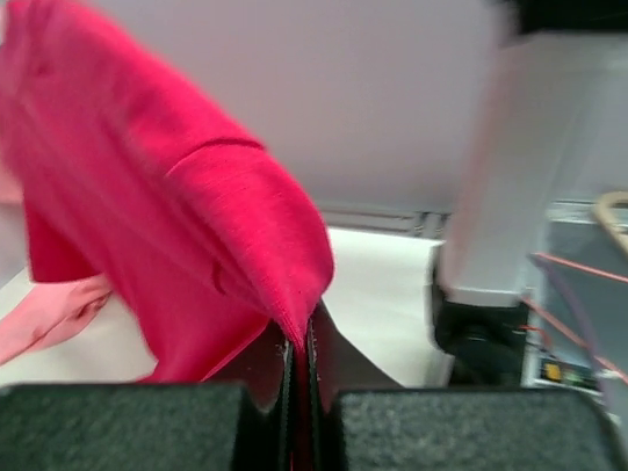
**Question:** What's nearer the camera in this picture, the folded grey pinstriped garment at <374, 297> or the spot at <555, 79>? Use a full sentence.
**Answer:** I don't see any folded grey pinstriped garment in this image.

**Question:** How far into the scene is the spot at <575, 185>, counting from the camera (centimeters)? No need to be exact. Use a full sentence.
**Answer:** Seen from the camera, the spot at <575, 185> lies at a depth of 61 centimetres.

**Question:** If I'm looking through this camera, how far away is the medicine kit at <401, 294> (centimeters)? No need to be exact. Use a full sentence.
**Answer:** I don't see the medicine kit anywhere in the frame.

